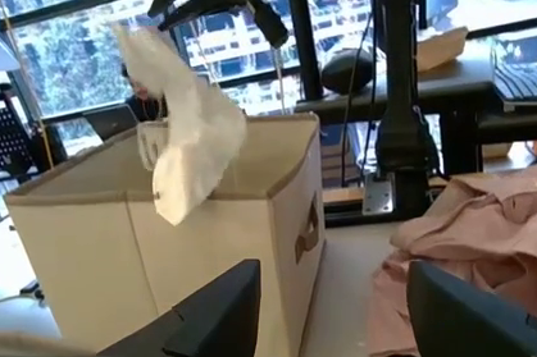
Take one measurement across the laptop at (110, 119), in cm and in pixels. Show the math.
True span: about 25.3 cm
Opposite edges: (94, 127), (131, 110)
Span in pixels = sqrt((131 - 94)^2 + (127 - 110)^2) = 41 px
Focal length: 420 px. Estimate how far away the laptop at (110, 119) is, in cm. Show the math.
Distance from the camera = focal length * true span / span in pixels = 420 * 25.3 / 41 = 259.2 cm
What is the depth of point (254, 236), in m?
0.377
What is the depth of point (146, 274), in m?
0.423
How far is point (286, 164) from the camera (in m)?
0.629
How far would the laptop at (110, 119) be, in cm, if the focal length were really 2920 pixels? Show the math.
Distance from the camera = focal length * true span / span in pixels = 2920 * 25.3 / 41 = 1801.9 cm
